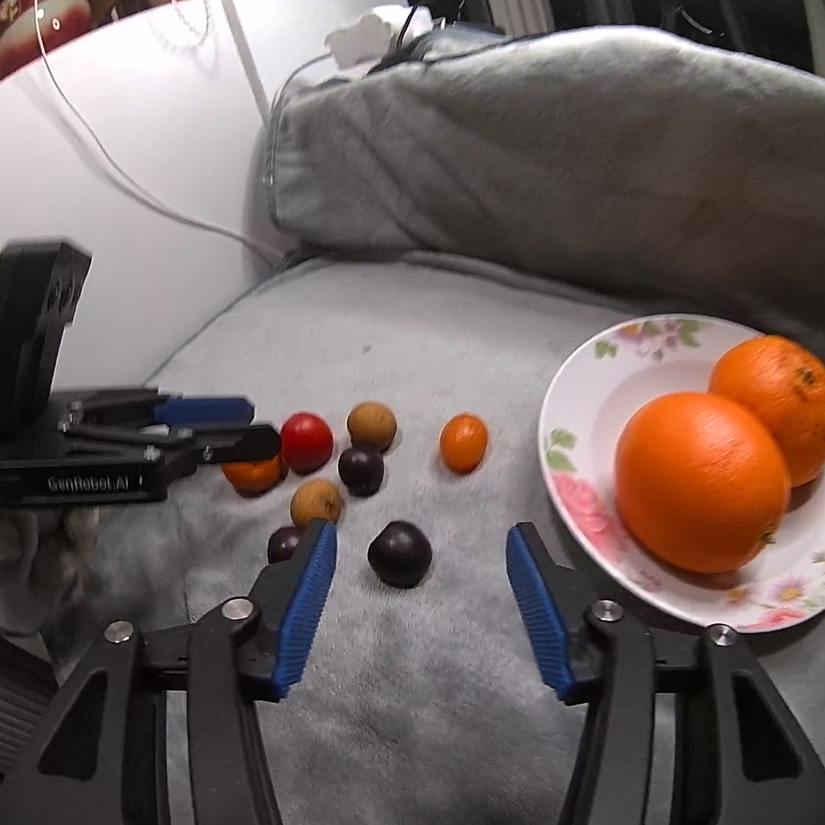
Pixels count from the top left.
Q1. Two claims: the large orange at (700, 472) is to the left of the dark plum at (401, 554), or the large orange at (700, 472) is to the right of the dark plum, from the camera's view. Which direction appears in the true claim: left or right?
A1. right

Q2. Looking at this photo, which side of the dark plum holds the large orange at (700, 472), left or right?
A2. right

Q3. Suppose the image is cut down the middle and the two halves trade places. Would the part of the flowered plate at (640, 359) then sit in the right-hand half?
A3. no

Q4. If a depth map placed the large orange at (700, 472) at the distance where the dark plum really is, would the mapped distance for the large orange at (700, 472) be too high or too low?
A4. too high

